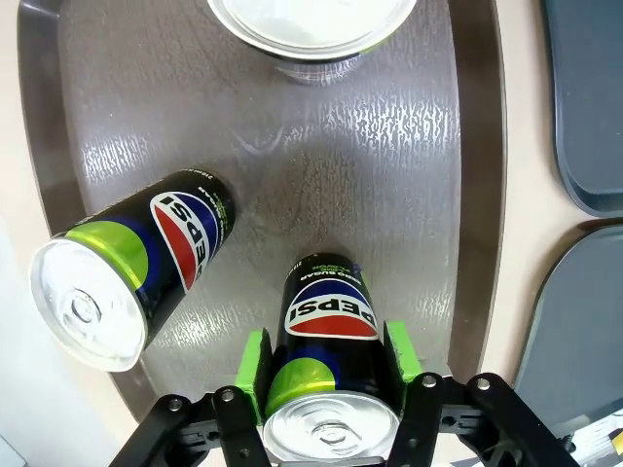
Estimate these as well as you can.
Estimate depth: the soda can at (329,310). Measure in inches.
7.0 in
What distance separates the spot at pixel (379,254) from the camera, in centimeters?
21.9 cm
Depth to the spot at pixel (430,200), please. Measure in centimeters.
20.5 cm
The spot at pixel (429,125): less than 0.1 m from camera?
no
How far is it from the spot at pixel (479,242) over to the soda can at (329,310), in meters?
0.107 m
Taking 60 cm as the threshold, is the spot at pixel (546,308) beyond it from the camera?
no
